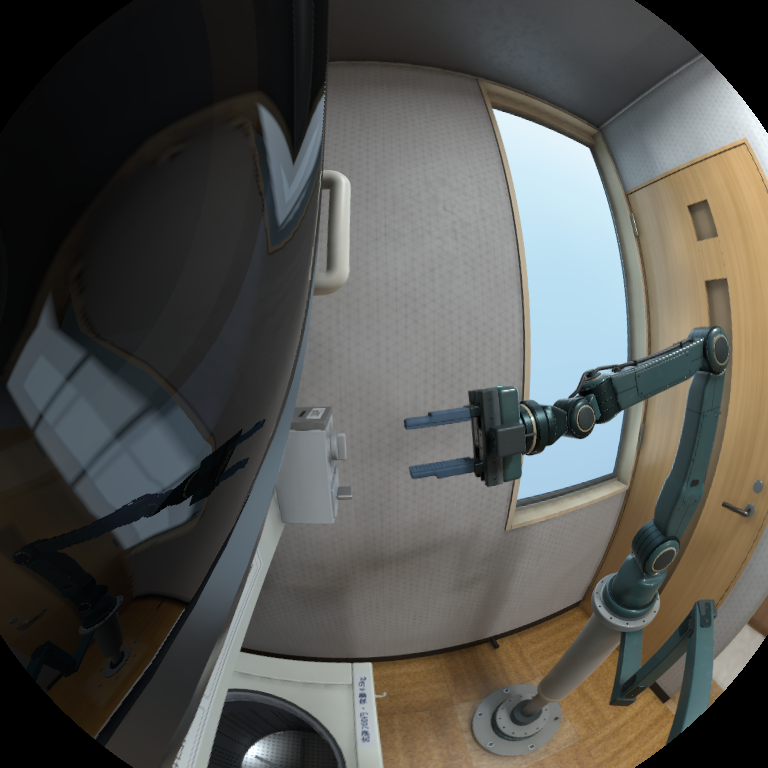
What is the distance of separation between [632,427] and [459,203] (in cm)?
113.7

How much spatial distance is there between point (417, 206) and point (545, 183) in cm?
63.0

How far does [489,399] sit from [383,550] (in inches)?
27.32

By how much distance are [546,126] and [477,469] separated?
149.5 centimetres

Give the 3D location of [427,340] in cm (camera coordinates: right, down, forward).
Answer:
(11.1, -11.1, 69.2)

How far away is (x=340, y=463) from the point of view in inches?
27.82

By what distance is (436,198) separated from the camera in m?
0.65

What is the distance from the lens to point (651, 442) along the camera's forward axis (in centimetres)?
75.1

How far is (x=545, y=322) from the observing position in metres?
0.81

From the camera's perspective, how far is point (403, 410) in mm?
706

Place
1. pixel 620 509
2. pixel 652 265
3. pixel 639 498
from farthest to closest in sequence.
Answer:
pixel 620 509, pixel 639 498, pixel 652 265

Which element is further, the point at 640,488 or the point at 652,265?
the point at 640,488

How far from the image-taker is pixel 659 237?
59.6 centimetres

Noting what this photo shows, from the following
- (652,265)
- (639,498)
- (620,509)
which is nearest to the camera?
(652,265)

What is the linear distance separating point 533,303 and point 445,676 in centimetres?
161.0

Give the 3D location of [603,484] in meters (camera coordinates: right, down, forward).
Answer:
(0.974, 0.446, 0.898)

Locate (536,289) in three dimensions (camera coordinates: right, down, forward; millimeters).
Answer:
(512, -317, 794)

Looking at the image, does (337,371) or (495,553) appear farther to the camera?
(495,553)

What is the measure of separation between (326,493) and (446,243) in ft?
2.23

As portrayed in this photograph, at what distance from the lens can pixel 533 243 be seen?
776 mm

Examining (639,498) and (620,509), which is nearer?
(639,498)

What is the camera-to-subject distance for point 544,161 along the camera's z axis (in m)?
0.74

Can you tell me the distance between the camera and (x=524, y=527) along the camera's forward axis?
2.619 ft
